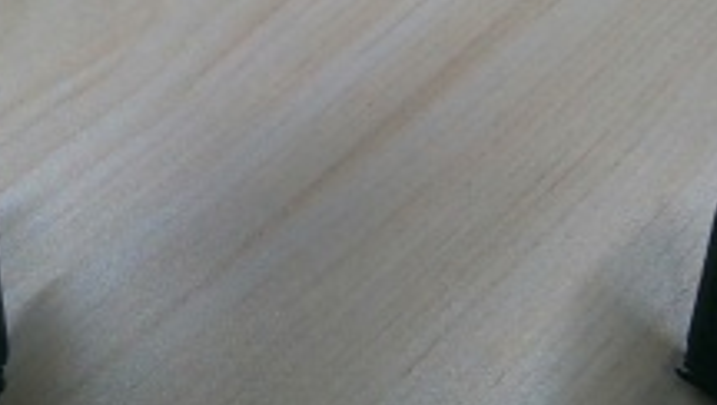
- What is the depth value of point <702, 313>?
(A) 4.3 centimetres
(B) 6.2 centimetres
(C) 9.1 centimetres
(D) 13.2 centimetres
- (C) 9.1 centimetres
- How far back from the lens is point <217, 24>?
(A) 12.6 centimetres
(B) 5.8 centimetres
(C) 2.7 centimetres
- (A) 12.6 centimetres
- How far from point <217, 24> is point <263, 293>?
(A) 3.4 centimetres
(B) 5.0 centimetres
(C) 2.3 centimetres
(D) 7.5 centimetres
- (B) 5.0 centimetres
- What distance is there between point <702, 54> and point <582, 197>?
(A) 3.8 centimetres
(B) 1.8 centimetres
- (A) 3.8 centimetres
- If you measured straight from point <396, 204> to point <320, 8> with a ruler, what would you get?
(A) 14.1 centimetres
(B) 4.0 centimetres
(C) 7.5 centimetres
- (B) 4.0 centimetres
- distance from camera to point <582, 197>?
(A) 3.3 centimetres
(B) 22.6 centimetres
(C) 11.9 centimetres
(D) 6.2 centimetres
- (C) 11.9 centimetres
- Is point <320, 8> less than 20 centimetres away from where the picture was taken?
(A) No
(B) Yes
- (B) Yes
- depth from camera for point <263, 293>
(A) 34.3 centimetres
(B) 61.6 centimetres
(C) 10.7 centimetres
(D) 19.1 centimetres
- (C) 10.7 centimetres
